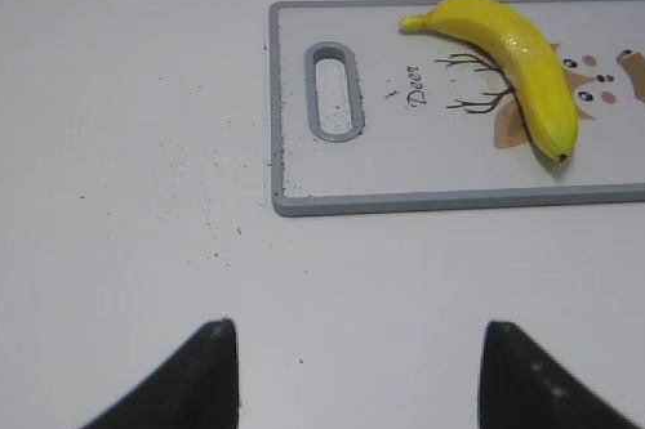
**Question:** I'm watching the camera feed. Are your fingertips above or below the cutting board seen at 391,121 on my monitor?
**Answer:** below

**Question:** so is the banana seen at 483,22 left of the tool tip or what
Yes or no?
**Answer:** no

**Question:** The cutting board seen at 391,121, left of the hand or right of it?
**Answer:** right

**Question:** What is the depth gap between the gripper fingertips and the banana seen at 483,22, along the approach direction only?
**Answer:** 0.405 m

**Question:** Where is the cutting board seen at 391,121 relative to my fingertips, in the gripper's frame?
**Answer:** right: 0.028 m / down: 0.035 m / forward: 0.353 m

